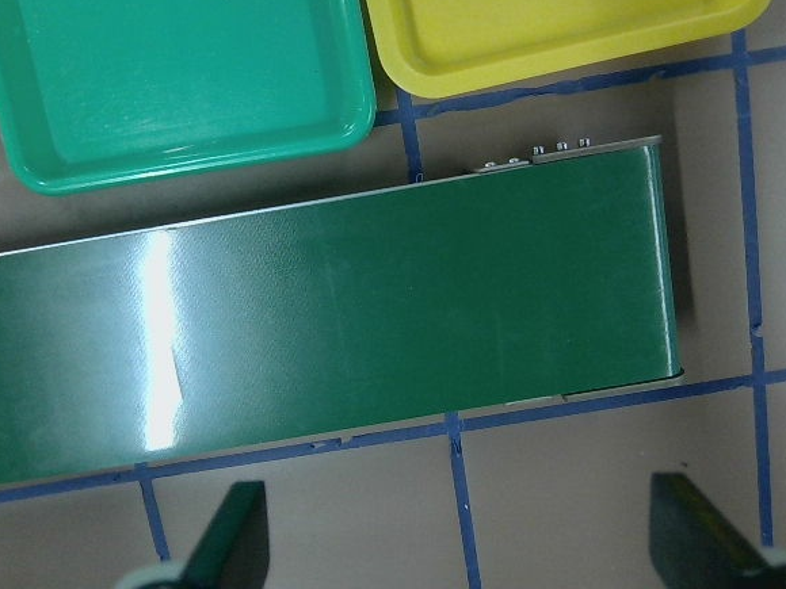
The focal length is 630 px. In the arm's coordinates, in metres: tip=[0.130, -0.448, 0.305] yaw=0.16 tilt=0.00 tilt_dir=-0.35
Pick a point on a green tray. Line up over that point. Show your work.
Green tray: pixel (144, 60)
Spot straight below the gripper: (426, 313)
Gap right in the image ≈ -0.189 m
Gap up in the image ≈ 0.172 m
Image right, in the arm's axes = (cos(yaw), sin(yaw)) = (cos(0.16), sin(0.16)) = (0.987, 0.159)
Image up, in the arm's axes = (-sin(yaw), cos(yaw)) = (-0.159, 0.987)
Move = gap right × image right + gap up × image up = -0.189 × (0.987, 0.159) + 0.172 × (-0.159, 0.987) = (-0.214, 0.140) m
New position = tip + move = (0.130, -0.448) + (-0.214, 0.140) = (-0.084, -0.308) m
Length of the move = √((-0.214)² + 0.140²) = 0.256 m
Already lined up (within 0.02 m)? 0.256 ≥ 0.02, so no
